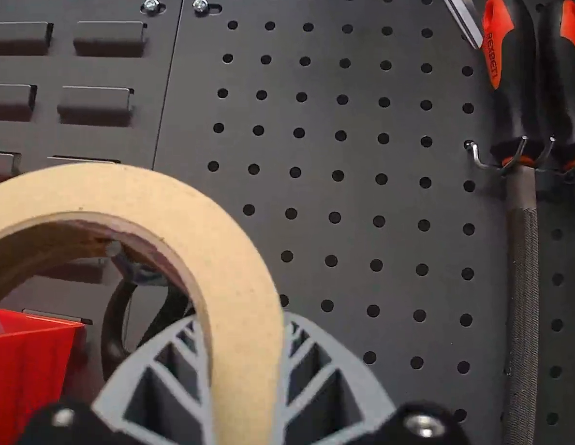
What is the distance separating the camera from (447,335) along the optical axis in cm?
26.3

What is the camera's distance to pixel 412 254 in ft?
0.89

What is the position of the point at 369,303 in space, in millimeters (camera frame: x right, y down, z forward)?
(47, 46, 268)

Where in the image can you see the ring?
[59, 212]

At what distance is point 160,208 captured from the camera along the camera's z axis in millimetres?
124

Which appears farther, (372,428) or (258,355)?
(258,355)

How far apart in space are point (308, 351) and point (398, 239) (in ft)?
0.60

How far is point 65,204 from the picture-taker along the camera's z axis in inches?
4.87

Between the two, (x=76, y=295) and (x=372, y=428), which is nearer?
(x=372, y=428)

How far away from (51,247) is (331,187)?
0.18 meters

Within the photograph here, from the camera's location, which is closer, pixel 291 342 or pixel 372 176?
pixel 291 342

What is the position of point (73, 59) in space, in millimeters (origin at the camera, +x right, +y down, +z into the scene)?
(-148, -113, 305)

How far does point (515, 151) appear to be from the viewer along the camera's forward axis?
0.829ft

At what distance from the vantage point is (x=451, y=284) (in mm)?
268

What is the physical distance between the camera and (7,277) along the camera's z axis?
0.429 feet

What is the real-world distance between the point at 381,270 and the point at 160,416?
0.647 ft

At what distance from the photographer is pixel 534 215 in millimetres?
246

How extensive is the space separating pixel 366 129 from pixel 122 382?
231 millimetres
